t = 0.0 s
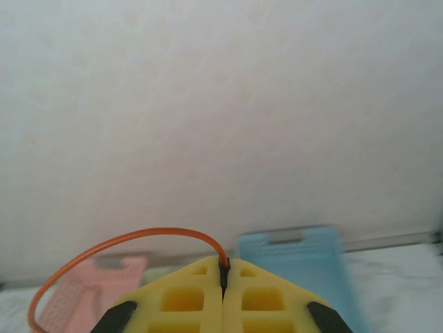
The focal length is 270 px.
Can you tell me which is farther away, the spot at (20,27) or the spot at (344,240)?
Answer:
The spot at (344,240)
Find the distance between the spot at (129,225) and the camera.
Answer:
0.626 m
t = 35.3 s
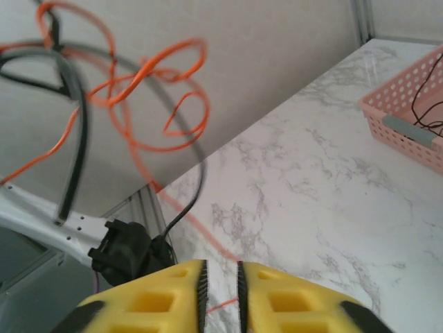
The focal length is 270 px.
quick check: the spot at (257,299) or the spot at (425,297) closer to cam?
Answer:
The spot at (257,299)
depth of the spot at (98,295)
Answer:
0.068 m
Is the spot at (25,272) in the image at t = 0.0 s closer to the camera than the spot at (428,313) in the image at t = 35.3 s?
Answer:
No
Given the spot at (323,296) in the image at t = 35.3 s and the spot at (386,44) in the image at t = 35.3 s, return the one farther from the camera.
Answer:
The spot at (386,44) in the image at t = 35.3 s
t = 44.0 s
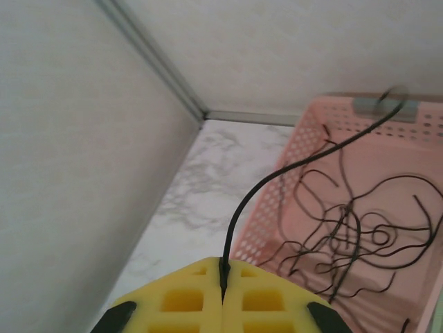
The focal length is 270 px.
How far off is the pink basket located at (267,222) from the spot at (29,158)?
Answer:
0.397 m
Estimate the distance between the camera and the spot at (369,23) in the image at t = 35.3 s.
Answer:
0.739 m
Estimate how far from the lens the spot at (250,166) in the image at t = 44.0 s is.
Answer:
0.529 m
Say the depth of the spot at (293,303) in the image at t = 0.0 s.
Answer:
0.064 m
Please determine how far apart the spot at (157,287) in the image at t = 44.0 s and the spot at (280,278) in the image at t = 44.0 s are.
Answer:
0.034 m
